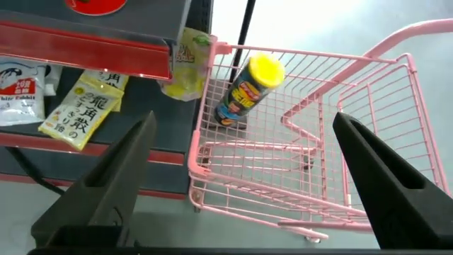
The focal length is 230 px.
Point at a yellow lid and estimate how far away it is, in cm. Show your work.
Location: (266, 68)
Opposite edges: (249, 62), (283, 79)
Apparent size = sqrt((283 - 249)**2 + (79 - 62)**2) = 38 px
True size ~ 6.6 cm
Depth = focal length * true size / apparent size = 230 * 6.6 / 38 = 39.9 cm
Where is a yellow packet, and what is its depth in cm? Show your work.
Location: (74, 120)
Opposite edges: (59, 139), (102, 82)
Apparent size = sqrt((102 - 59)**2 + (139 - 82)**2) = 71 px
True size ~ 18.4 cm
Depth = focal length * true size / apparent size = 230 * 18.4 / 71 = 59.6 cm
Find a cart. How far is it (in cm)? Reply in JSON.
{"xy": [276, 156], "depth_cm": 118.3}
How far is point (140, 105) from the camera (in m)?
0.659
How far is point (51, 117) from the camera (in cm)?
59.1
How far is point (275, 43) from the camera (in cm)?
160.0
